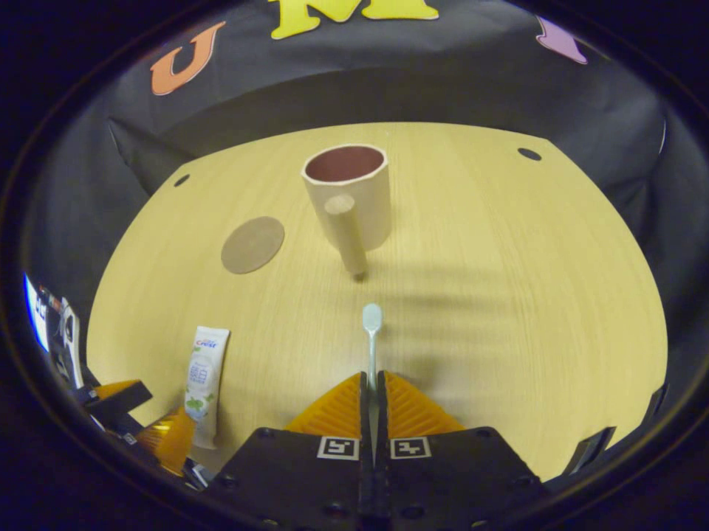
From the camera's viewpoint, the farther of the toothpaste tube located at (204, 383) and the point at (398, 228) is the point at (398, 228).
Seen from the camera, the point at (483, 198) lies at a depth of 0.277 meters.
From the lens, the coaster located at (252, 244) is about 0.284 meters away.
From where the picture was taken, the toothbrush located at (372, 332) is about 0.146 meters away.
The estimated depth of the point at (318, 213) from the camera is 0.224 meters.
